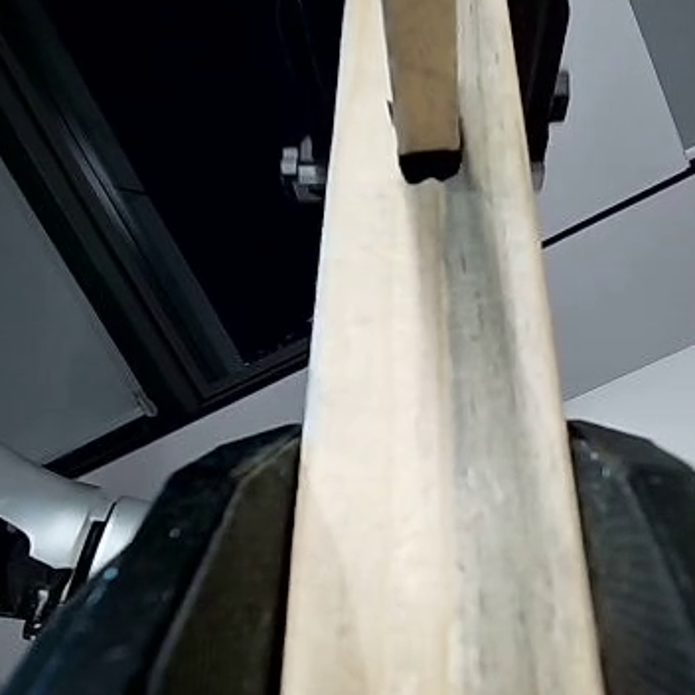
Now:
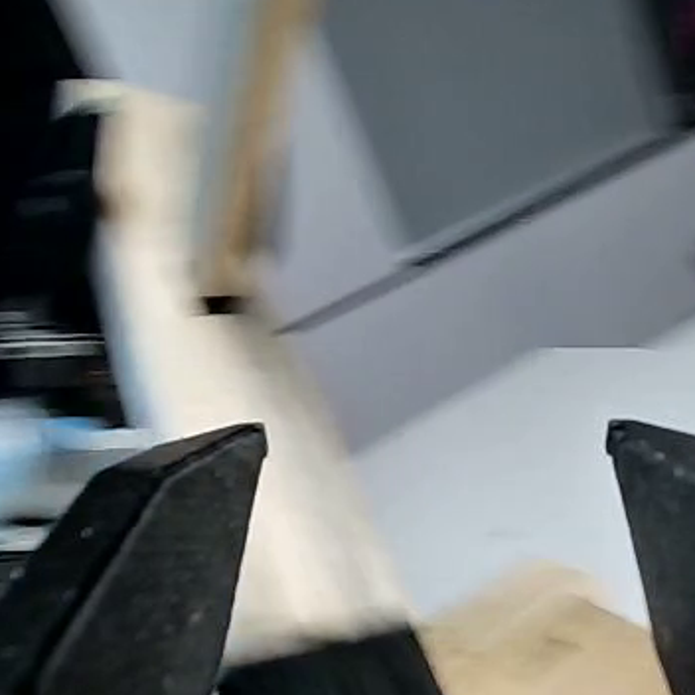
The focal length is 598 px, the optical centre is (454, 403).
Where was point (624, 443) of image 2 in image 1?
on the gripper
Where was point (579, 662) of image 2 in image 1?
out of view
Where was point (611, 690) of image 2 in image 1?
out of view
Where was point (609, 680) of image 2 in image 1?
out of view
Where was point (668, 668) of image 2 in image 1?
on the gripper
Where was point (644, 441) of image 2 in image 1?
on the gripper
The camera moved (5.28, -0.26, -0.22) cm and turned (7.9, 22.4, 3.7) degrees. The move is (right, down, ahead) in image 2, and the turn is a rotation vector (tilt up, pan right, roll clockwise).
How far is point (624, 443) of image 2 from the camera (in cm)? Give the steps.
Same point in image 1: it moves with the camera, so can't triangulate
Estimated depth ~ 9.3 cm
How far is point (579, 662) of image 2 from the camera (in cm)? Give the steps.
Same point in image 1: out of view, so can't triangulate
Estimated depth ~ 32.9 cm
